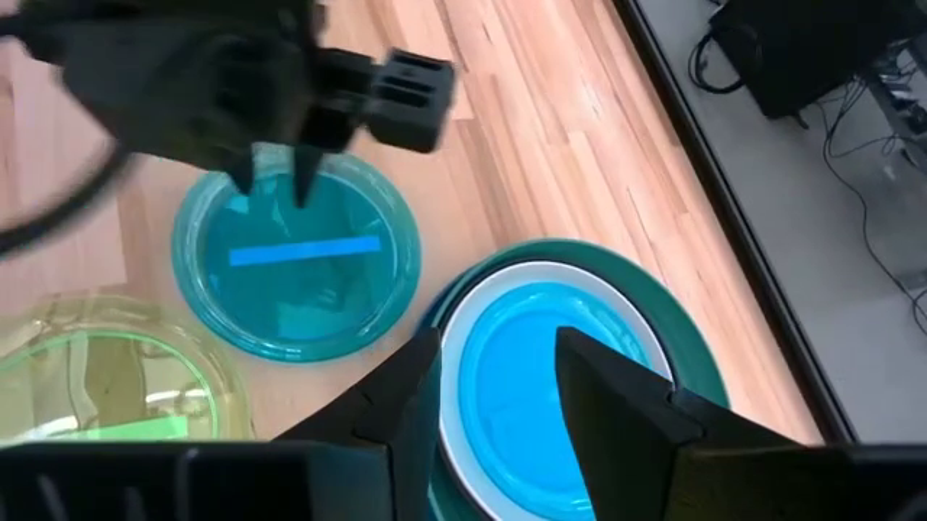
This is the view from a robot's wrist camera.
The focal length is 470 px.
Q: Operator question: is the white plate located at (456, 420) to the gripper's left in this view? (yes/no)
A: yes
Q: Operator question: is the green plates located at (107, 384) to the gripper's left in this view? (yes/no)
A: yes
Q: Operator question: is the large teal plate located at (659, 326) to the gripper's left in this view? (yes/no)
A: no
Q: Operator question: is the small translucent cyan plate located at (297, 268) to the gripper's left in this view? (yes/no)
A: yes
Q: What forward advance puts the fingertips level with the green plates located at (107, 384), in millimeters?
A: approx. 116 mm
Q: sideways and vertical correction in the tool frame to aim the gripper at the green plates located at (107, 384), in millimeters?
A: left 203 mm / down 94 mm
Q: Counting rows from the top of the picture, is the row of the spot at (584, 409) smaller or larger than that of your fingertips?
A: larger
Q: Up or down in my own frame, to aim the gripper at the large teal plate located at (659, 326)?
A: down
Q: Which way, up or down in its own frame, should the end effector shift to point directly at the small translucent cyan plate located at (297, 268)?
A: down
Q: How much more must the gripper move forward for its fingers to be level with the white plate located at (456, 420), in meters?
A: approx. 0.133 m
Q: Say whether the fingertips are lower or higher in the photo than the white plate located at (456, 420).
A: higher
